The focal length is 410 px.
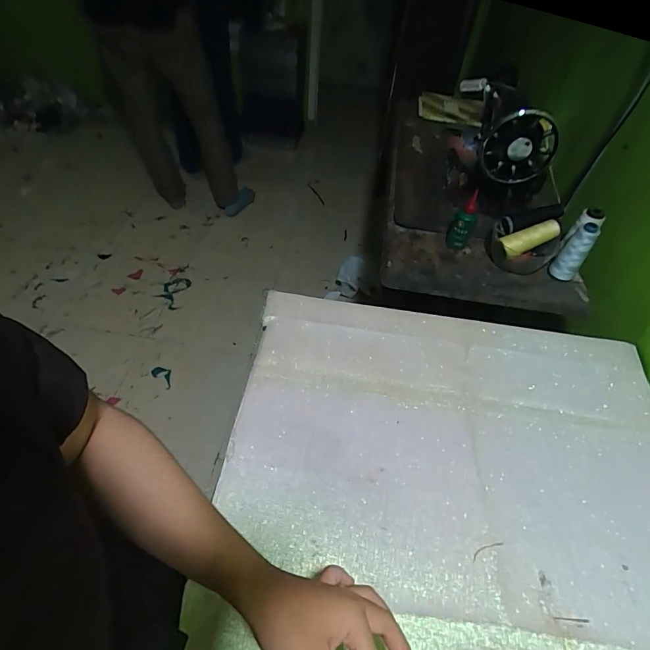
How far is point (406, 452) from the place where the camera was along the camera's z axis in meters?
0.533

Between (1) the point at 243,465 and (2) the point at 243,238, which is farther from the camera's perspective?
(2) the point at 243,238

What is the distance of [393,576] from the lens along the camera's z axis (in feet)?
1.440

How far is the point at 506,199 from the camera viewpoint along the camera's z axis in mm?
802

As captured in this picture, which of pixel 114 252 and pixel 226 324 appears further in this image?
pixel 114 252

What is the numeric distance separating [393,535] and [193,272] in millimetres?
1502

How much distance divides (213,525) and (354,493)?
225 mm

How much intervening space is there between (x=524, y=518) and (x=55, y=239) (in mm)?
2080

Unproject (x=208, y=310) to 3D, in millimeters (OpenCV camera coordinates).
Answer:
(-467, -60, 1643)

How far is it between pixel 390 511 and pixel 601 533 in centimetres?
24.8

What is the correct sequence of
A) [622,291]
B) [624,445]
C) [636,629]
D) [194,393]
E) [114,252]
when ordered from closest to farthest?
[636,629] < [624,445] < [622,291] < [194,393] < [114,252]

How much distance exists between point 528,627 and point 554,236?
23.48 inches

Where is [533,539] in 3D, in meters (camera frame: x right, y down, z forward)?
(0.240, 0.247, 0.471)

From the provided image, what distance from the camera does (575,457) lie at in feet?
1.754

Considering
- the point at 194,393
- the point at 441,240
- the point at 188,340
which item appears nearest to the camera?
the point at 441,240

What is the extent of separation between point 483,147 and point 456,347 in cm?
37.0

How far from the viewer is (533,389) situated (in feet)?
1.957

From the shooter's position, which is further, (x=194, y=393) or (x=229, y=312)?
(x=229, y=312)

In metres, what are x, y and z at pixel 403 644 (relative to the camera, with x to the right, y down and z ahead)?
(0.061, 0.249, 0.318)

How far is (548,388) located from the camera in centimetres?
60.3

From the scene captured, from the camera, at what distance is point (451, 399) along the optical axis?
0.591 m

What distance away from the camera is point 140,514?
30.4 centimetres

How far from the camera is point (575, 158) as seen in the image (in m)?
0.926
